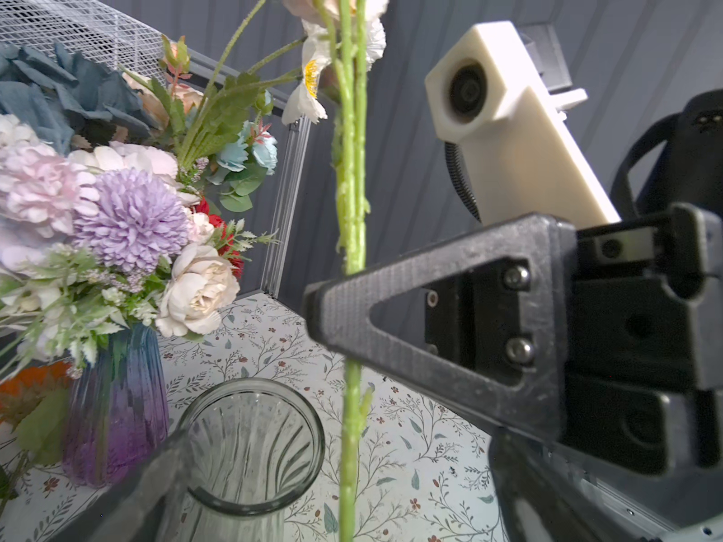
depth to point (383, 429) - 52.4 cm.
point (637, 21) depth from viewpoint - 46.6 cm.
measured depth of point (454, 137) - 13.7 cm.
